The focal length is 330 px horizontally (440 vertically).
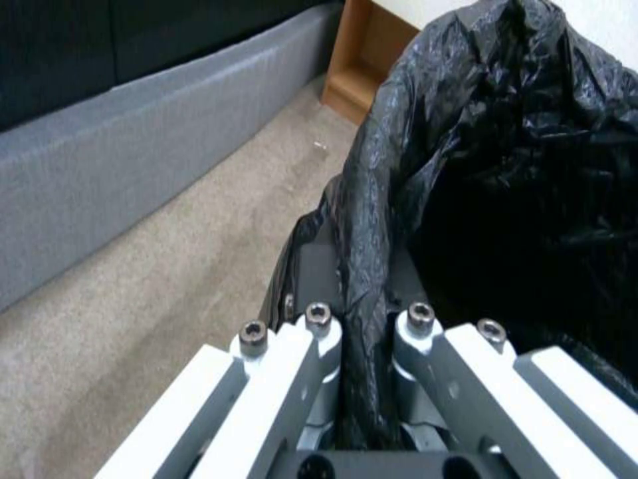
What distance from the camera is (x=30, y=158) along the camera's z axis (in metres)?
0.370

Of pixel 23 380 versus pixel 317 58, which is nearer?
pixel 23 380

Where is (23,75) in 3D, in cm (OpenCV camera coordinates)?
(-32.1, -13.2, 35.0)

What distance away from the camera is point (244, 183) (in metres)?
0.730

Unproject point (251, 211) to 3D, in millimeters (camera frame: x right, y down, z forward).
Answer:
(-143, -43, 689)

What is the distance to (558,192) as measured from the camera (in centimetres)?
18.4

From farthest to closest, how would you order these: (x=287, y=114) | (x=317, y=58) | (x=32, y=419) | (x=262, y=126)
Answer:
(x=317, y=58) > (x=287, y=114) > (x=262, y=126) > (x=32, y=419)

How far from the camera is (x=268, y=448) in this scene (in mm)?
65

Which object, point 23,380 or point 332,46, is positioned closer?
point 23,380

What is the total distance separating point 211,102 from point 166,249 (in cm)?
22.6

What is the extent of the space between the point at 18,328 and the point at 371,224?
0.533 m

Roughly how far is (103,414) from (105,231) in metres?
0.217

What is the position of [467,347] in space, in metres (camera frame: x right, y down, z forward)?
(0.036, 0.020, 0.080)

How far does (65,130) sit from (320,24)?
2.471 feet

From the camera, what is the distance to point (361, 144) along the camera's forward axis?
127 mm

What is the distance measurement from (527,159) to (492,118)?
34 mm

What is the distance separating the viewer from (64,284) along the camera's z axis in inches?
18.84

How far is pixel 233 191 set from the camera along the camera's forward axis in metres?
0.705

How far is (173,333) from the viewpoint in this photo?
0.493 metres

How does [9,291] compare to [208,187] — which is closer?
[9,291]

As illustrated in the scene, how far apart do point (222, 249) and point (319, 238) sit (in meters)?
0.513

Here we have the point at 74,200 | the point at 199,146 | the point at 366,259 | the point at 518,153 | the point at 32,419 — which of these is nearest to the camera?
the point at 366,259

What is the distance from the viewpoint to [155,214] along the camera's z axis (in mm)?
603
